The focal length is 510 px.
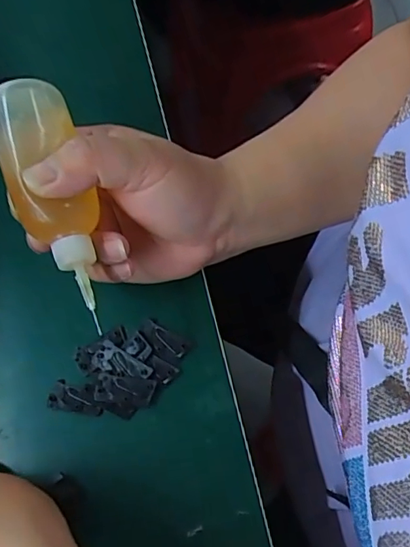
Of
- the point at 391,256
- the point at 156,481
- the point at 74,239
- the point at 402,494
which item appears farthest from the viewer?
the point at 156,481

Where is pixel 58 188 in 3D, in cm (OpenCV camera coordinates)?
(-6.7, -3.7, 24.9)

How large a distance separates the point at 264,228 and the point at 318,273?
133 mm

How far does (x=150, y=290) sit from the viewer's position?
326 mm

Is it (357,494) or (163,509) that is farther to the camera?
(163,509)

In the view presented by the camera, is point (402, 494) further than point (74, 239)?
No

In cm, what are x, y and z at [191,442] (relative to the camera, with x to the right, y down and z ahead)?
(-0.8, 10.2, 29.6)

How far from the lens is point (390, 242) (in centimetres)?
22.6

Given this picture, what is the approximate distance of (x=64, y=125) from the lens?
11.49 inches

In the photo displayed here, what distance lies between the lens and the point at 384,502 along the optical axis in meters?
0.209

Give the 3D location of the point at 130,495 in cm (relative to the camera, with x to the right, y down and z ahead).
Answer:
(-4.4, 13.0, 28.5)

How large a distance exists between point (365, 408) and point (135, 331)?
14.8 centimetres

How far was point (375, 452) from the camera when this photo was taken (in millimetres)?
227

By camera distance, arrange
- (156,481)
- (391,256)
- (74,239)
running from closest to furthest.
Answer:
(391,256) → (74,239) → (156,481)

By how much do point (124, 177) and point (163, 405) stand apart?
0.133 meters

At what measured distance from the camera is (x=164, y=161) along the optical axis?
271mm

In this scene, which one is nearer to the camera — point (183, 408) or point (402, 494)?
point (402, 494)

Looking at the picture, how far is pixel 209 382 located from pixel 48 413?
0.322ft

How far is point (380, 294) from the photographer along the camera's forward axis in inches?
9.11

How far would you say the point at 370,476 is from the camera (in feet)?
0.743

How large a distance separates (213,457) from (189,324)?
0.083 meters

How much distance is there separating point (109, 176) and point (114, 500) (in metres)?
0.178

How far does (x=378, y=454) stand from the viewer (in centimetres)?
22.4
